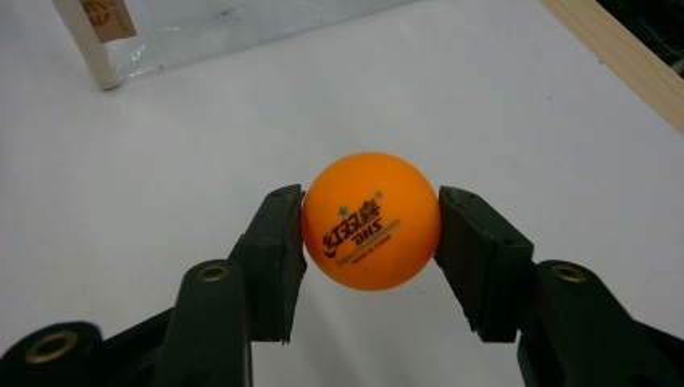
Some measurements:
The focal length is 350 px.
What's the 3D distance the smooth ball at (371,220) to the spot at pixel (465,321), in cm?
~12.5 centimeters.
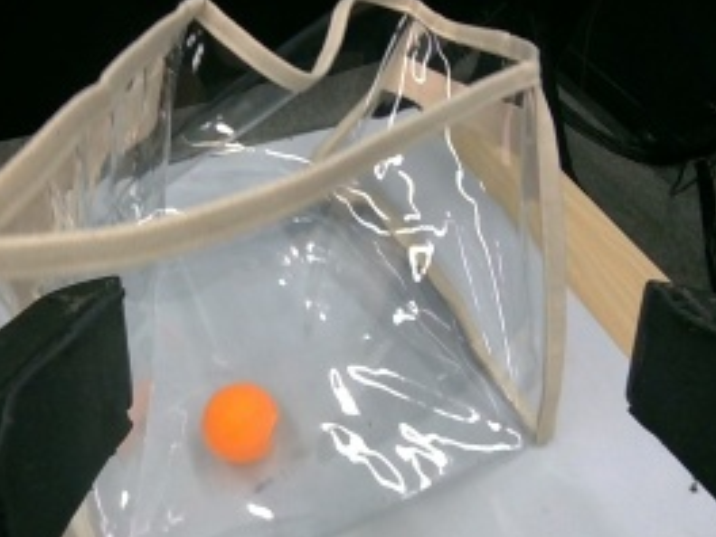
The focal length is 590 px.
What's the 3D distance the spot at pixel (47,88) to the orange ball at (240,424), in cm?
~114.9 centimeters.
